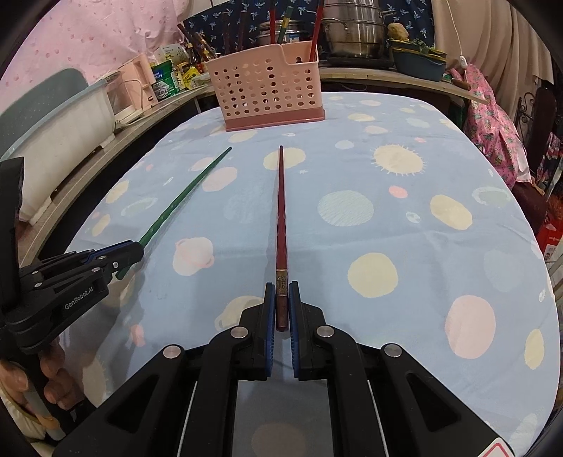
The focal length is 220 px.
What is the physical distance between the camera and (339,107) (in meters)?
0.370

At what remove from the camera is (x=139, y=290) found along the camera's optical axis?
16.6 centimetres

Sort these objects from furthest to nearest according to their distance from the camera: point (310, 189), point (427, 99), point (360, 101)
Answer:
point (427, 99), point (360, 101), point (310, 189)

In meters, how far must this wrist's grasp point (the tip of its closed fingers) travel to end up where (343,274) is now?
0.045

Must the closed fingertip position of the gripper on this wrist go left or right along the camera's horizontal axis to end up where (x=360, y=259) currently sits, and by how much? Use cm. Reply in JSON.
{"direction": "right", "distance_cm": 5.5}

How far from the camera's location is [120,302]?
16.0cm

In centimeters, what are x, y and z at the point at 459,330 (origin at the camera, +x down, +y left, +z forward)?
(6.1, -11.5, 9.7)

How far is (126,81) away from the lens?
47.5 cm

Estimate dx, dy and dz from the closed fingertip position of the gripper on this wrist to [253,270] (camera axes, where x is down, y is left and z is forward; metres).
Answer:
(-0.011, 0.023, 0.032)

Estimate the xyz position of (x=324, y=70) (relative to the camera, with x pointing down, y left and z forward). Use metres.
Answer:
(-0.614, -0.153, 0.624)

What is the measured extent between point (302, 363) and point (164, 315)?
131 mm

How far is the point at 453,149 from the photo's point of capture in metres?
0.225

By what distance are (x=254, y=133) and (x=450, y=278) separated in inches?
13.11

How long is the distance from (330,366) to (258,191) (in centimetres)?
18.8

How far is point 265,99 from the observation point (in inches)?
12.37

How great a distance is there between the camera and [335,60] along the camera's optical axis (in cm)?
65.6

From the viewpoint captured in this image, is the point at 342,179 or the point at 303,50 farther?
the point at 303,50

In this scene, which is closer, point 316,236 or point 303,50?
point 316,236

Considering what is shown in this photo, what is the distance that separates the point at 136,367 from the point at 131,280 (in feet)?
0.297

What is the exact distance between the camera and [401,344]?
0.343 ft

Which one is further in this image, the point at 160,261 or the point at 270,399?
the point at 160,261

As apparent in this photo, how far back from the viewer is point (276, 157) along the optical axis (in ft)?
0.865

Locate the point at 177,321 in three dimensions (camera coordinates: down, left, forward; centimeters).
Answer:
(6.4, 7.9, 14.2)

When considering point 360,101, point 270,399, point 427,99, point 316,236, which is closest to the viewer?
point 270,399

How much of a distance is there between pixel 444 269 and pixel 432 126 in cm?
30.1

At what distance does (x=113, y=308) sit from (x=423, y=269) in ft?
0.891

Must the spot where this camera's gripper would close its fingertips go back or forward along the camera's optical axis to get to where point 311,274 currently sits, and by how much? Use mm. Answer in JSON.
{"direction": "forward", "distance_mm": 21}
